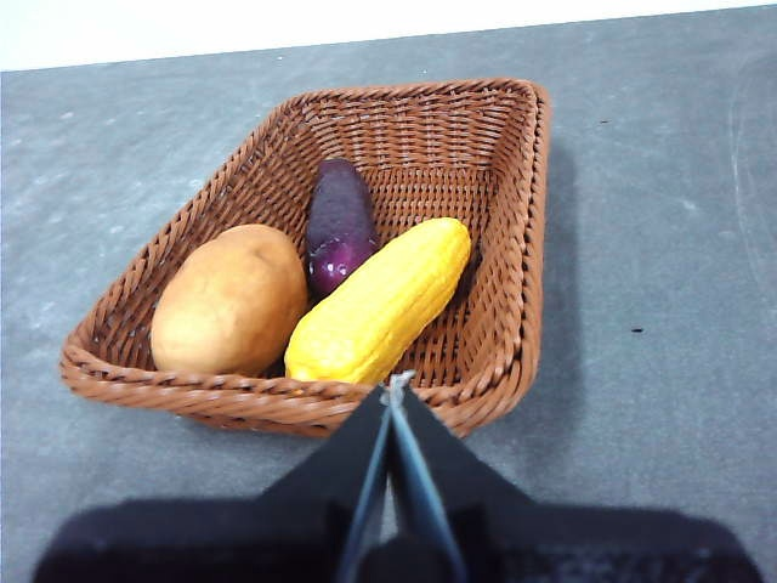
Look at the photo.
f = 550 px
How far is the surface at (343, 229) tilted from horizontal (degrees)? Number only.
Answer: 11
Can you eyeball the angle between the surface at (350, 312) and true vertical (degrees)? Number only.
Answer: 83
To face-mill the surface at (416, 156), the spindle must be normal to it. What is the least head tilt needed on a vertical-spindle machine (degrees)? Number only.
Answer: 66
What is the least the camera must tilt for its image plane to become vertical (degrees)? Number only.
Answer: 40
